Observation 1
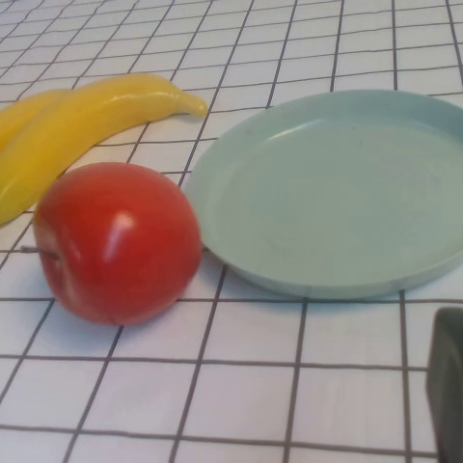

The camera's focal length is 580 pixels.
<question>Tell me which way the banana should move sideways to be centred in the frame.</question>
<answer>right</answer>
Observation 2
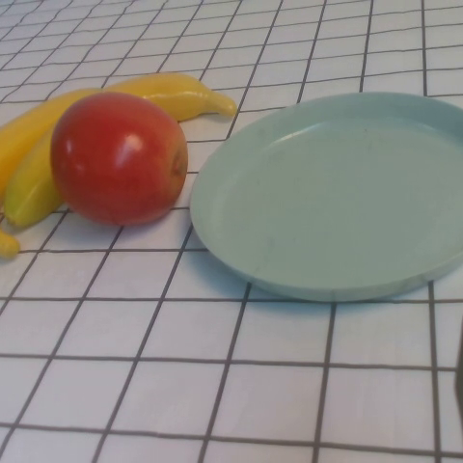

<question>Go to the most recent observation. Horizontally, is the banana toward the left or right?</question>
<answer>left</answer>
